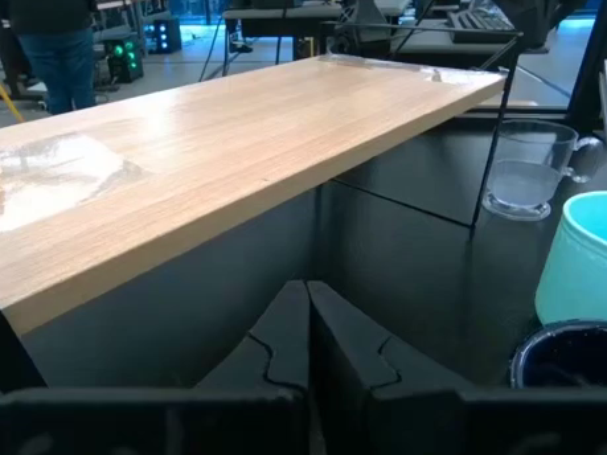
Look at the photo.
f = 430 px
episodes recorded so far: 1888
<question>Distance from camera: which is greater, pixel (48,159) or pixel (24,94)?</question>
<answer>Pixel (24,94)</answer>
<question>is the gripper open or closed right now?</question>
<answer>closed</answer>
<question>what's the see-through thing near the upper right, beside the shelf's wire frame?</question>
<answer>a clear glass mug</answer>
<question>Check whether the distance from the camera to pixel (407,302) exceeds 700 millimeters. Write 1 for yes and 0 for no.</question>
<answer>0</answer>
<question>Estimate depth: the shelf near (199,159). Report lengths in mm.</question>
<answer>214 millimeters</answer>
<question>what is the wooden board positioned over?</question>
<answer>The wooden board is raised above the black tabletop on a thin black wire frame.</answer>
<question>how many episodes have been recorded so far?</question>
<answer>1888 episodes</answer>
<question>Pixel (196,217) is how far from the camera? Report lengths in mm.</question>
<answer>162 millimeters</answer>
